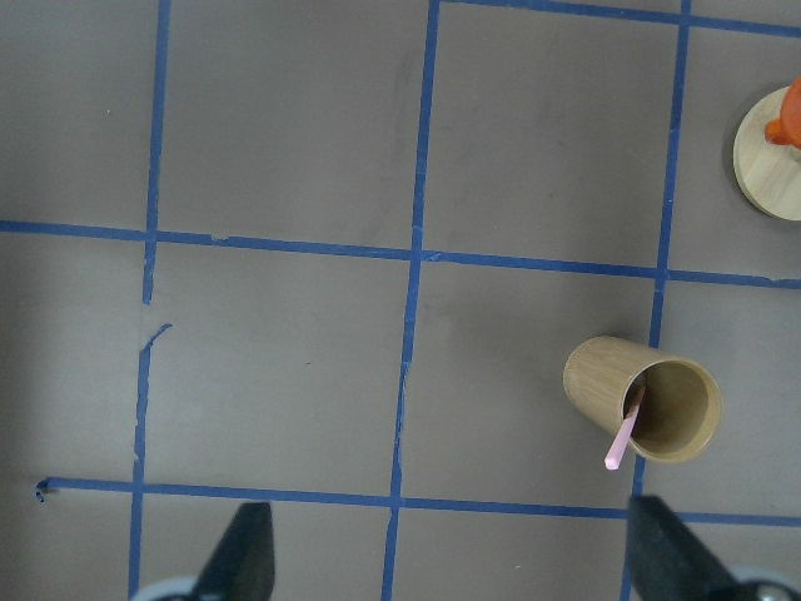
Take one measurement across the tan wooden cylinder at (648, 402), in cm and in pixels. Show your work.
Real span ≈ 13.9 cm
Edge pixels: (564, 374), (717, 425)
Span in the image = √((717 − 564)² + (425 − 374)²) = 161 px
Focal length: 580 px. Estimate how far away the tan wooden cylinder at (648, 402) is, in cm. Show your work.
Distance = focal length × real span / span in the image = 580 × 13.9 / 161 = 50.1 cm
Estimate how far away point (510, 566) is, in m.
0.566
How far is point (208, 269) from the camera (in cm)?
53.5
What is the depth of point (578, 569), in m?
0.569
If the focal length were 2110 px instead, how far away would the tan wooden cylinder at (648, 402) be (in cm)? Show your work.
Distance = focal length × real span / span in the image = 2110 × 13.9 / 161 = 182.2 cm
